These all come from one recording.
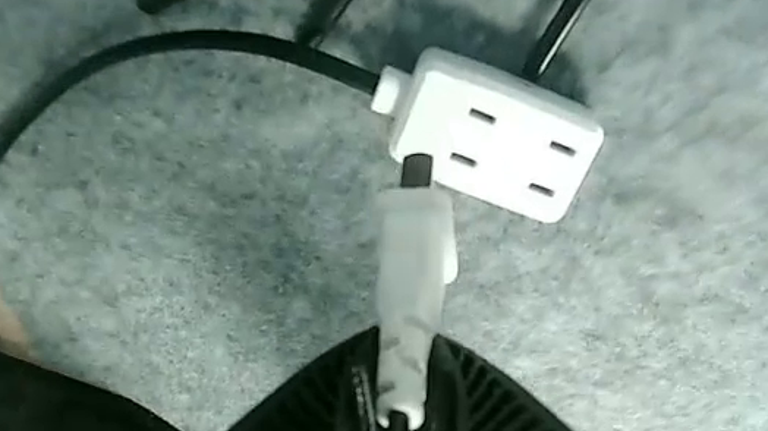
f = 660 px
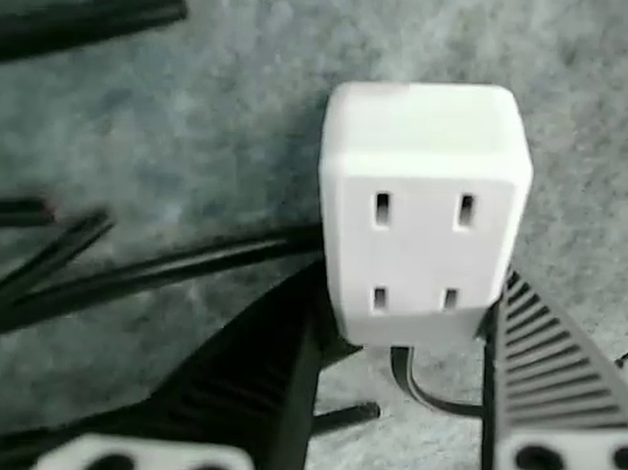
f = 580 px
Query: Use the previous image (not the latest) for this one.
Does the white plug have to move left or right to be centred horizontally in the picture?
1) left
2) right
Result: 1)
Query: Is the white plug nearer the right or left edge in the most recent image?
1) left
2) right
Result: 2)
